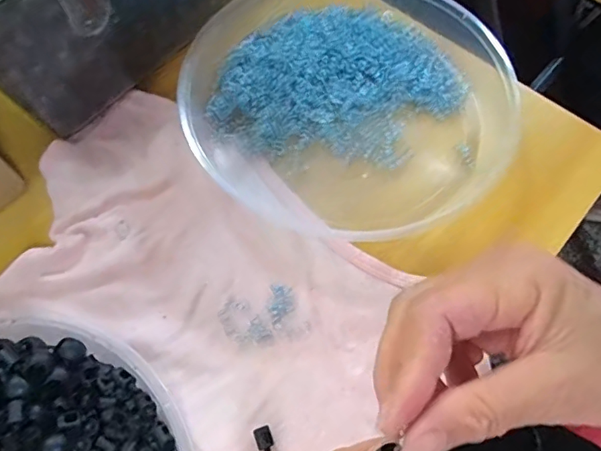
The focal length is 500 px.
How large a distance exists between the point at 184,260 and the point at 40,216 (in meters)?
0.130

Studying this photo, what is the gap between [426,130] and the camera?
375 mm

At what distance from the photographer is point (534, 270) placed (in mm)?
180

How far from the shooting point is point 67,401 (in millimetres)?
287

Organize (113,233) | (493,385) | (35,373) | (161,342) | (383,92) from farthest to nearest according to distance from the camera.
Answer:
1. (383,92)
2. (113,233)
3. (161,342)
4. (35,373)
5. (493,385)

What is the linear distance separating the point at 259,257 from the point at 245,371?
0.248 ft

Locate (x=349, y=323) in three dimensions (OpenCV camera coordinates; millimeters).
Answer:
(31, 63, 316)

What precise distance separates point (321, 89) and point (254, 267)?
14.5 centimetres

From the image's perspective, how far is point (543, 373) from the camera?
0.564 feet

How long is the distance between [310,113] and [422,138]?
8.5 cm

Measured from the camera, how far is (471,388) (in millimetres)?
174

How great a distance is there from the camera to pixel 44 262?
334 millimetres

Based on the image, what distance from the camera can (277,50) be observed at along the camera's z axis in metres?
0.389

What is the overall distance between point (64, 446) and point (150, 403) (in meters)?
0.050

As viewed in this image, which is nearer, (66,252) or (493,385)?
(493,385)

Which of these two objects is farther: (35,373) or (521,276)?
(35,373)

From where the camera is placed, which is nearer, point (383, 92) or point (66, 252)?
point (66, 252)

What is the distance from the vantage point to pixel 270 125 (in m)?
0.368

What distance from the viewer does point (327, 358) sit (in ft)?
1.005

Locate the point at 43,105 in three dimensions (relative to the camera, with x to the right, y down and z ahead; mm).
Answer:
(-175, -82, 342)

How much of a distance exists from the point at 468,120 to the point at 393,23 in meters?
0.104

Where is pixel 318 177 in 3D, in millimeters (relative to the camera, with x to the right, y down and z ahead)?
(13, -35, 359)

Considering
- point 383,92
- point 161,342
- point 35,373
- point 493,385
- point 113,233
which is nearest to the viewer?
point 493,385
